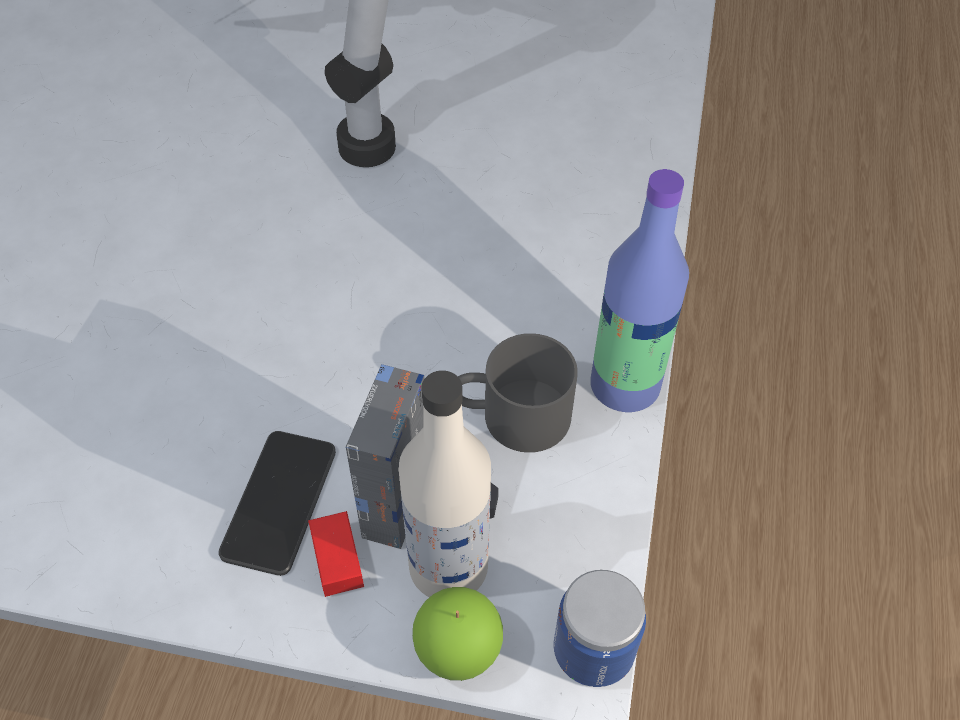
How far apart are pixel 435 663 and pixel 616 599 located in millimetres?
165

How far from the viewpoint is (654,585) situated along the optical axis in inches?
76.86

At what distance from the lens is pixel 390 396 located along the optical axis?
3.113 feet

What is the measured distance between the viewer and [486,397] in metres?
1.099

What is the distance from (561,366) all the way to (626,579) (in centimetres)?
26.4

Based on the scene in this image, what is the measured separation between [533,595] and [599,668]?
4.55 inches

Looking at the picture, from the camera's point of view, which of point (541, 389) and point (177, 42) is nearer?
point (541, 389)

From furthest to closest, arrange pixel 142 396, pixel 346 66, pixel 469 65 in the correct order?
pixel 469 65 > pixel 346 66 > pixel 142 396

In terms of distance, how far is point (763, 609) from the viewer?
192.7 centimetres

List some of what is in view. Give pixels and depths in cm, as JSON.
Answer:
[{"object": "mug", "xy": [530, 383], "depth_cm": 116.3}, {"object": "jar", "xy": [599, 628], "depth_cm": 90.5}]

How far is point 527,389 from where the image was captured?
3.800 ft

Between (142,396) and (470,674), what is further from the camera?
(142,396)

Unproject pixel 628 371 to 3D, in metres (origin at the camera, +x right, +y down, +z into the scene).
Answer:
(0.149, 0.012, 1.088)

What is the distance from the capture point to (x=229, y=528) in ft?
3.460

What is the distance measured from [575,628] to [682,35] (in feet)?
3.063

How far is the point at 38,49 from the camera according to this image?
148.8 centimetres

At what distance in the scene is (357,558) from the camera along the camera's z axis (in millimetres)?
1016

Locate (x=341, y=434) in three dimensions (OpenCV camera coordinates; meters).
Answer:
(-0.144, 0.077, 1.128)
